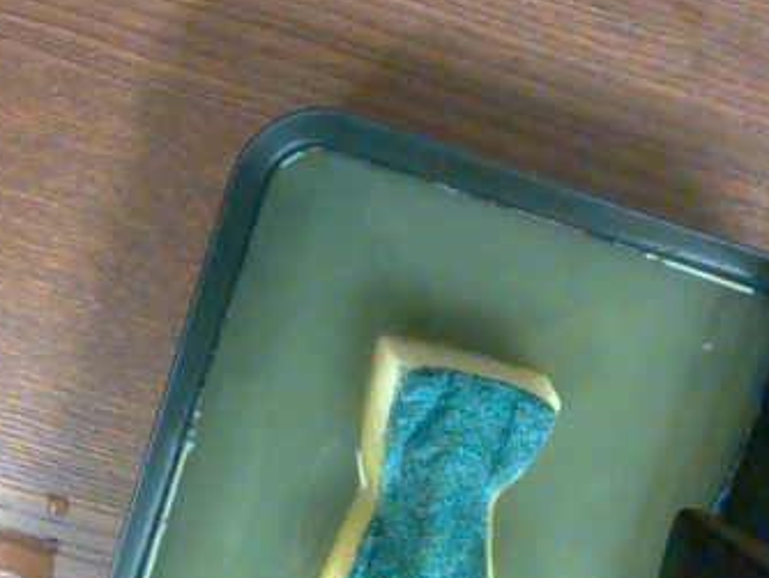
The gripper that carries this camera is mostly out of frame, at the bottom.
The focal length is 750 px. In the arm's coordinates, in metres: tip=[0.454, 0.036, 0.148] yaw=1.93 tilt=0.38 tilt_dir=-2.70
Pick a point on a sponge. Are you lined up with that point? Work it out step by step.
Sponge: at (463, 408)
Where the gripper would land: (311, 359)
Gap right in the picture ≈ 0.045 m
Gap up in the picture ≈ -0.008 m
Picture right, in the arm's axes = (cos(yaw), sin(yaw)) = (cos(1.93), sin(1.93)) = (-0.352, 0.936)
Picture up, in the arm's axes = (-sin(yaw), cos(yaw)) = (-0.936, -0.352)
Move = gap right × picture right + gap up × picture up = 0.045 × (-0.352, 0.936) + (-0.008) × (-0.936, -0.352) = (-0.008, 0.045) m
New position = tip + move = (0.454, 0.036) + (-0.008, 0.045) = (0.446, 0.081) m
Distance to move = √((-0.008)² + 0.045²) = 0.046 m
Lined up (within 0.02 m)? 0.046 ≥ 0.02, so no
